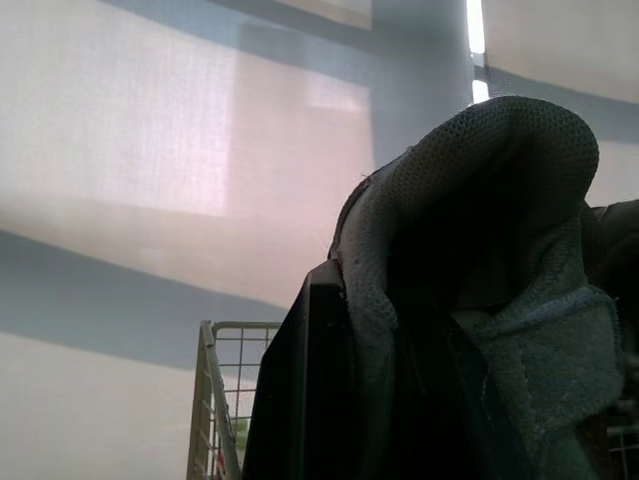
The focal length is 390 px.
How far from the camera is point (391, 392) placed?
66 millimetres

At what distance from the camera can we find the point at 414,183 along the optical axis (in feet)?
0.245

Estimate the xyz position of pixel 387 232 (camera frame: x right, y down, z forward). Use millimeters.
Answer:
(13, -1, 77)

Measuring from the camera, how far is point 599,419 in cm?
7.7

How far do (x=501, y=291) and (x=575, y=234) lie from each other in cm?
2.0

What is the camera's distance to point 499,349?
7.8 cm

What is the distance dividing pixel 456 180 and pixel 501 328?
31mm

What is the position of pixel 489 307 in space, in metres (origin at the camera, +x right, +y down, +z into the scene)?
(0.039, 0.016, 0.091)

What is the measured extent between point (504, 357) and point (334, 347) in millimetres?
37

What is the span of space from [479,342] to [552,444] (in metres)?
0.022

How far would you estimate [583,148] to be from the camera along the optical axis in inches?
2.90

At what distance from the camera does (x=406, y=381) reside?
6.4cm

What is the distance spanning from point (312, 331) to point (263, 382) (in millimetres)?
11

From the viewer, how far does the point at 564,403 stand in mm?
73

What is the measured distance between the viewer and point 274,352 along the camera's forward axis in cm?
6.7

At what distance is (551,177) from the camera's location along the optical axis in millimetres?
77

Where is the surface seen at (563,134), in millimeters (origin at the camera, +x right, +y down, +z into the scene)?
(45, -20, 73)

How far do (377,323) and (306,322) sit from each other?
1.3 centimetres
